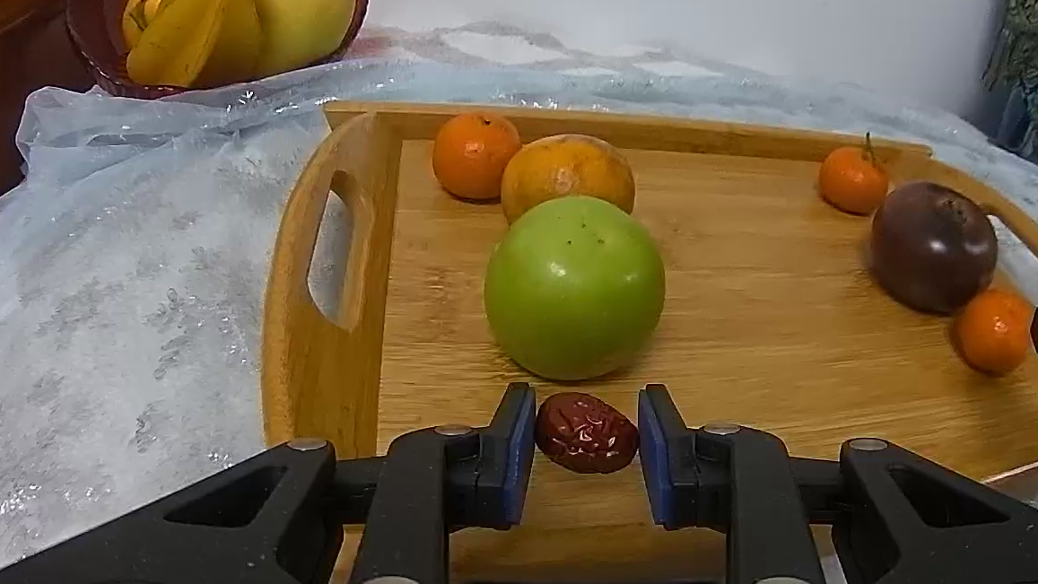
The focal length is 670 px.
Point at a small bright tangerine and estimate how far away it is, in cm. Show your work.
Location: (475, 155)
Edge pixels: (464, 200), (483, 114)
Apparent size = sqrt((483 - 464)^2 + (200 - 114)^2) = 88 px
Real size: about 4.0 cm
Distance from the camera = focal length * real size / apparent size = 670 * 4.0 / 88 = 30.5 cm
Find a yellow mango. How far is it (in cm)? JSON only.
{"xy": [299, 10], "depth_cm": 36.3}
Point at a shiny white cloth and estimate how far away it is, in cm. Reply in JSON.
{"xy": [101, 319], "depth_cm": 21.6}
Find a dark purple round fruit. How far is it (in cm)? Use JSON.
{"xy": [933, 248], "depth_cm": 26.9}
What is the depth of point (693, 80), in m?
0.513
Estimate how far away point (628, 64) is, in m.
0.591
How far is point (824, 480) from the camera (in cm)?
9.3
